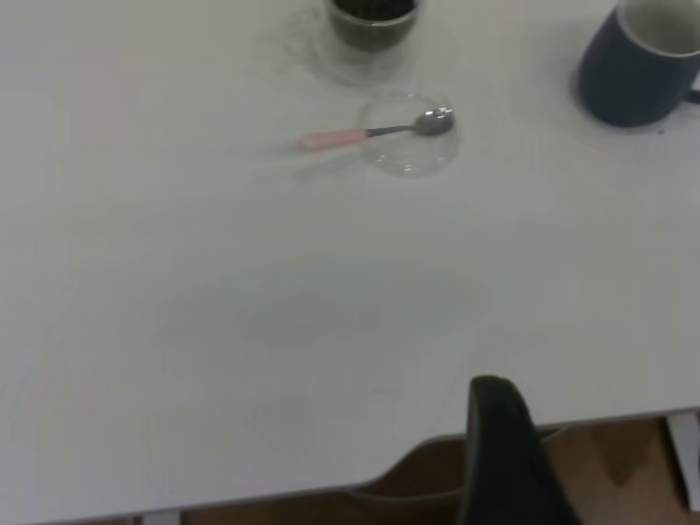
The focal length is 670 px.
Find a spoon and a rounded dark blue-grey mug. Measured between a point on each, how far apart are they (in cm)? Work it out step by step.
Spoon: at (435, 120), depth: about 57.7 cm
Rounded dark blue-grey mug: at (640, 65), depth: about 52.2 cm
Gap across the image: about 15.4 cm
Depth gap = 57.7 - 52.2 = 5.5 cm
Distance = sqrt(gap across the image^2 + depth gap^2) = sqrt(15.4^2 + 5.5^2) = 16.4 cm
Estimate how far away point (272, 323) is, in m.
0.492
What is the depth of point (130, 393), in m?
0.462
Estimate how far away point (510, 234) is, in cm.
53.8
